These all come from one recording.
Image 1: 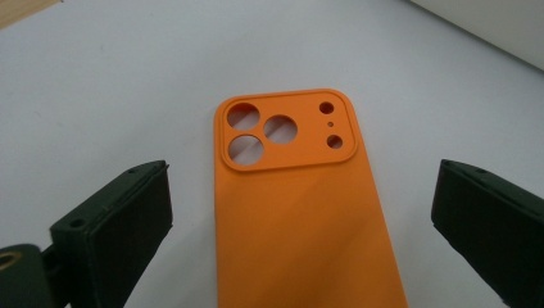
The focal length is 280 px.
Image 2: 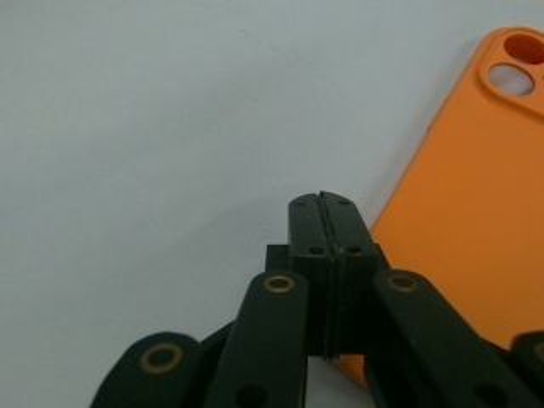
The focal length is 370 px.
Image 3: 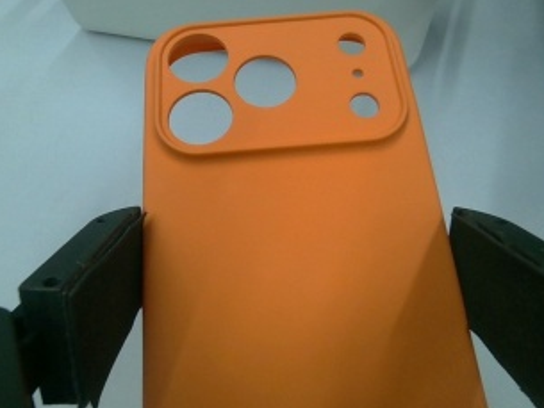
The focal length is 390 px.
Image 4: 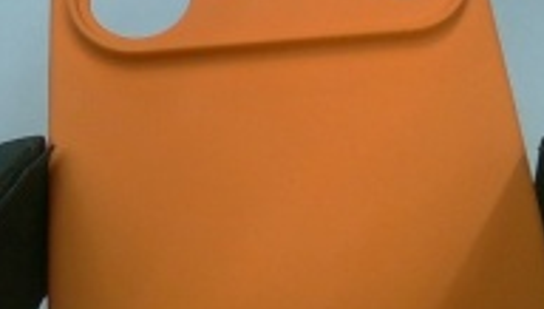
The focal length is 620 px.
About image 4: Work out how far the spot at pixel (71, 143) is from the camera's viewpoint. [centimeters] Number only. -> 8.6
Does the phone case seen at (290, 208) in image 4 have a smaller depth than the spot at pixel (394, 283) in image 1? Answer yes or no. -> yes
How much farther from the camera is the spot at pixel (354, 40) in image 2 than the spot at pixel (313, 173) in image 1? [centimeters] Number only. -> 3.0
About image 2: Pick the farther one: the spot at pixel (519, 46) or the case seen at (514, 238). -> spot at pixel (519, 46)
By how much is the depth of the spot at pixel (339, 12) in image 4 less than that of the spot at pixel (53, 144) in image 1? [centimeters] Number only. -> 6.1
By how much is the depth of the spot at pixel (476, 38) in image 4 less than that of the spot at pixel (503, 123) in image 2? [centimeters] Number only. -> 3.5
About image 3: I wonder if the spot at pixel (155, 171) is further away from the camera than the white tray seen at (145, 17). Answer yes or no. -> no
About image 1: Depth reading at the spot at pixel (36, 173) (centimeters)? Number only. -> 14.5
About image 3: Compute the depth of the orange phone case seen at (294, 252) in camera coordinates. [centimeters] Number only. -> 8.5
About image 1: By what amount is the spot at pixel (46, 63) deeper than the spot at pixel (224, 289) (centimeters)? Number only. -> 6.5
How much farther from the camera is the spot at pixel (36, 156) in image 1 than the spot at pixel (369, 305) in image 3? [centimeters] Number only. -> 6.7
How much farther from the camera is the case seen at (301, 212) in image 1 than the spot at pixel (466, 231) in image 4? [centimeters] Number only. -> 4.0
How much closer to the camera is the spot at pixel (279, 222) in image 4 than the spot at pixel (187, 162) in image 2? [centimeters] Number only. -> 5.2
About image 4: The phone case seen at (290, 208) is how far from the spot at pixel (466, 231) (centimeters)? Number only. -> 2.4
